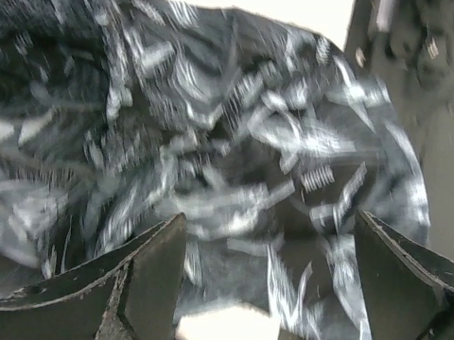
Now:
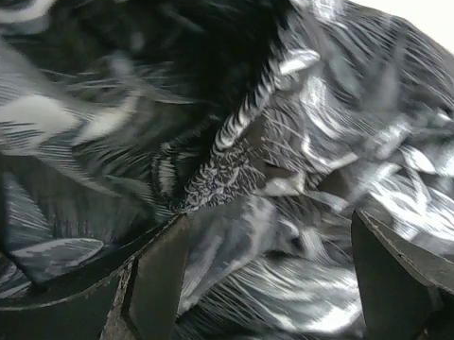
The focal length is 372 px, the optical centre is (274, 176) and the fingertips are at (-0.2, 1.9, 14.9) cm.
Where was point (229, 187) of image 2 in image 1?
[137, 149]
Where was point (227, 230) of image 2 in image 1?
[144, 180]
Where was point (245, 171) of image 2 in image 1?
[145, 137]
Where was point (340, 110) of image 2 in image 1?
[208, 81]
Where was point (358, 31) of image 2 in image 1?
[209, 26]
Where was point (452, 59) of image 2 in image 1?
[278, 26]
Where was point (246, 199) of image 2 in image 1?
[156, 156]
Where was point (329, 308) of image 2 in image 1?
[228, 215]
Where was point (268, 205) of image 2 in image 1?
[171, 156]
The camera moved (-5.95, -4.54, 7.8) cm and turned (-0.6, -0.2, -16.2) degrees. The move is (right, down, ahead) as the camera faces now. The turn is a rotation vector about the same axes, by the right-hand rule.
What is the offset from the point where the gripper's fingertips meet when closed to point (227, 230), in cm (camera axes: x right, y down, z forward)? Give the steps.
Match in image 1: (144, 180)
Lens distortion: small
Without the rotation = (144, 180) rotated by (0.6, 0.2, 16.2) degrees = (150, 140)
Parallax in y = 140 - 230 = -90 px
Pixels from centre = 140 - 176 = -36 px
Depth = (focal length * move down - pixels from centre * move ahead) / parallax = (372 * (-4.54) - (-36) * 7.8) / (-90) = (-1688.88 - (-280.8)) / (-90) = -1408.08 / (-90) = 15.6 cm
Right of the camera = (x - centre x) * depth / focal length = (227 - 274) * 15.6 / 372 = -2.0 cm
Down from the camera = (y - centre y) * depth / focal length = (230 - 176) * 15.6 / 372 = 2.3 cm
Offset = (right, down, depth) - fingertips = (-2.0, 2.3, 15.6) - (-0.2, 1.9, 14.9) = (-1.8, 0.4, 0.7) cm
Between the fingers? yes
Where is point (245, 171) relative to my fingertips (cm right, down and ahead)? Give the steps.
Match in image 1: (145, 137)
Lens distortion: small
Without the rotation = (145, 137) rotated by (0.6, 0.2, 16.2) degrees = (163, 99)
Parallax in x = 163 - 245 = -82 px
Pixels from centre = 163 - 274 = -111 px
Depth = (focal length * move right - pixels from centre * move ahead) / parallax = (372 * (-5.95) - (-111) * 7.8) / (-82) = (-2213.4 - (-865.8)) / (-82) = -1347.6 / (-82) = 16.4 cm
Right of the camera = (x - centre x) * depth / focal length = (245 - 274) * 16.4 / 372 = -1.3 cm
Down from the camera = (y - centre y) * depth / focal length = (171 - 176) * 16.4 / 372 = -0.2 cm
Offset = (right, down, depth) - fingertips = (-1.3, -0.2, 16.4) - (-0.2, 1.9, 14.9) = (-1.1, -2.1, 1.5) cm
Between the fingers? no
